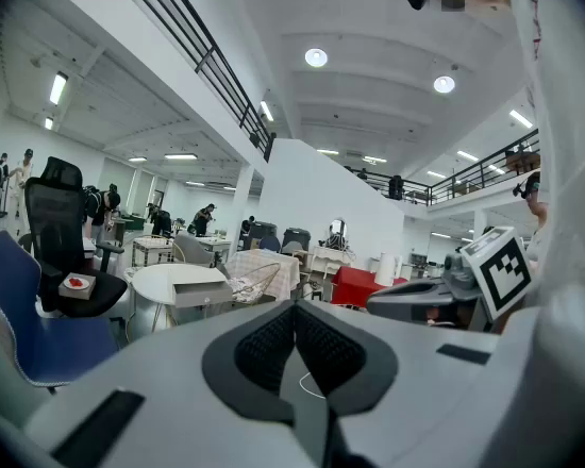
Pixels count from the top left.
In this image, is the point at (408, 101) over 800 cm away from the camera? No.
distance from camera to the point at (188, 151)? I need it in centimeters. 375.7 cm.
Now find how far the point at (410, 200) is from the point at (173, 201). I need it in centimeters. 1058.2 cm.
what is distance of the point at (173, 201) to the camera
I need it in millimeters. 6777 mm.
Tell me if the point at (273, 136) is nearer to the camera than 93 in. No.
